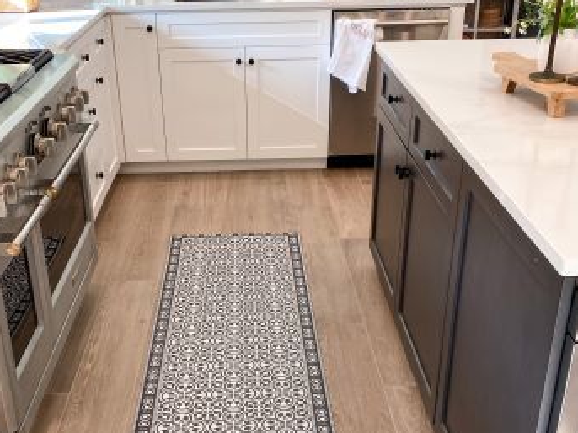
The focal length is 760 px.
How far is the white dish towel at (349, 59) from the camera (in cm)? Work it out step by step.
Edges: (361, 18), (350, 93)
Actual span ≈ 38.0 cm
Span in the image = √((361 − 350)² + (93 − 18)²) = 76 px
Distance from the camera = focal length × actual span / span in the image = 760 × 38.0 / 76 = 380.0 cm
